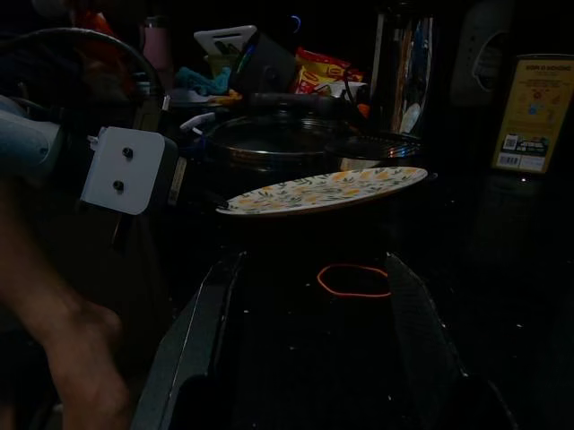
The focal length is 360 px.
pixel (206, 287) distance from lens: 8.6cm
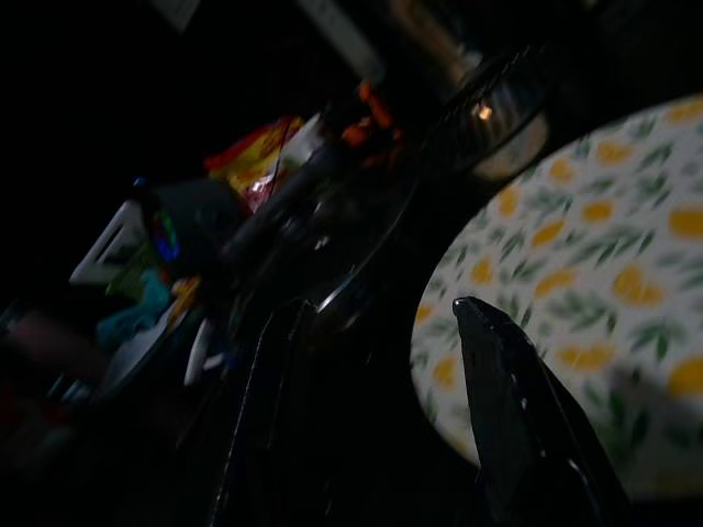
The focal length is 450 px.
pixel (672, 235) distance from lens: 16.7cm
